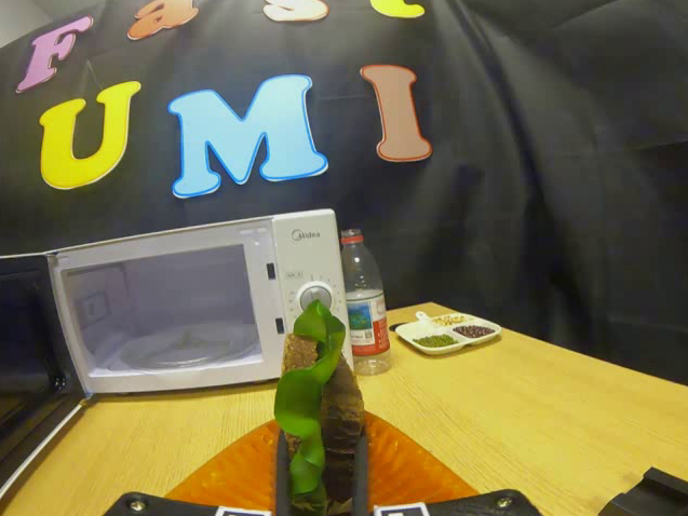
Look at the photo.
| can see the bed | NO |
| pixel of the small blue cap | Not in this picture |
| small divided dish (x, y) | (448,331) |
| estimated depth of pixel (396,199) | 82 cm |
